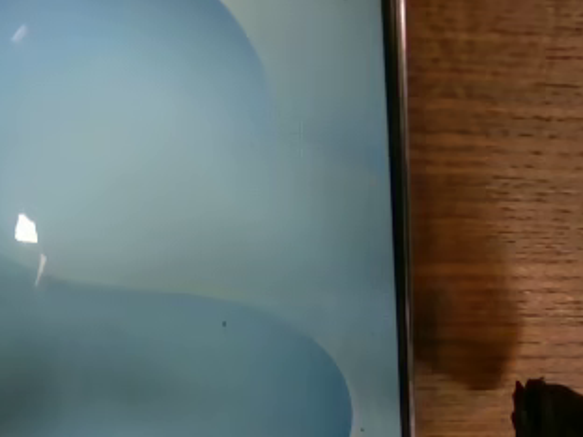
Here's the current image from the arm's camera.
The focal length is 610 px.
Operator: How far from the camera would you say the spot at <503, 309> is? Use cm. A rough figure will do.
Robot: 10
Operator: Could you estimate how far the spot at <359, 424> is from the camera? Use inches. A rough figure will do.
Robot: 4
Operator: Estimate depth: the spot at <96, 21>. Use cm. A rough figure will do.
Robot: 6
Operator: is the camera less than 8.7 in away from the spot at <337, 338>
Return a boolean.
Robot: True
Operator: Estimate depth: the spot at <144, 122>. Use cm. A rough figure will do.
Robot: 7
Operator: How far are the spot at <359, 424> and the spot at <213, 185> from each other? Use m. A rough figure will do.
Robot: 0.05
